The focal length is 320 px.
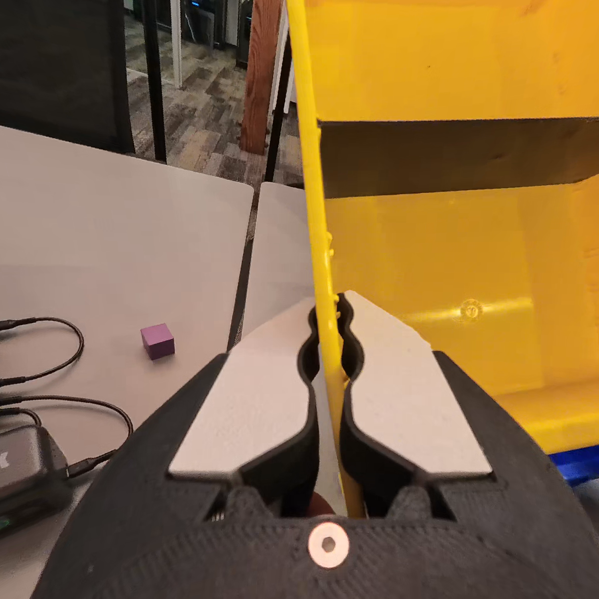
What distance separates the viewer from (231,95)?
3969 mm

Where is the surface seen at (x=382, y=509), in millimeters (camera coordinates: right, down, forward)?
(26, 67, 95)

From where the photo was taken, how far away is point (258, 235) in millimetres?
567

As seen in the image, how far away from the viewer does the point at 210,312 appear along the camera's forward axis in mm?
425

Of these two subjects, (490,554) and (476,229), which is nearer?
(490,554)

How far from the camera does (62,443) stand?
0.279 meters

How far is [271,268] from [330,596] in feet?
1.550

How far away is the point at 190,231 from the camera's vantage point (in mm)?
547

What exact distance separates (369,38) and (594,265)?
0.202 metres

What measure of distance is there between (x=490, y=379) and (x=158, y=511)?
19.6 centimetres

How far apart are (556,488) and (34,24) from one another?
46.00 inches

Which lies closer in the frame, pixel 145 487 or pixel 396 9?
pixel 145 487

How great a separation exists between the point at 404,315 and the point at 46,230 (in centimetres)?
49.6

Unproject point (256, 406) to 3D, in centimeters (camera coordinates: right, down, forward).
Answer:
(-1.0, 2.6, 7.6)

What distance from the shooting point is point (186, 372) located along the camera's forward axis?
0.352 m

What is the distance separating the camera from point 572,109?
0.654 feet

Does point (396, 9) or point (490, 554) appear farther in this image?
point (396, 9)

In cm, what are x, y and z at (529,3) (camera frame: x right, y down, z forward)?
(15.0, -19.1, 21.0)

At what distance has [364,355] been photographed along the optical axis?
90 millimetres

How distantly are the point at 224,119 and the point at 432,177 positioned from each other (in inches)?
139.93

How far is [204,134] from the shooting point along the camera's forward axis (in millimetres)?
2831
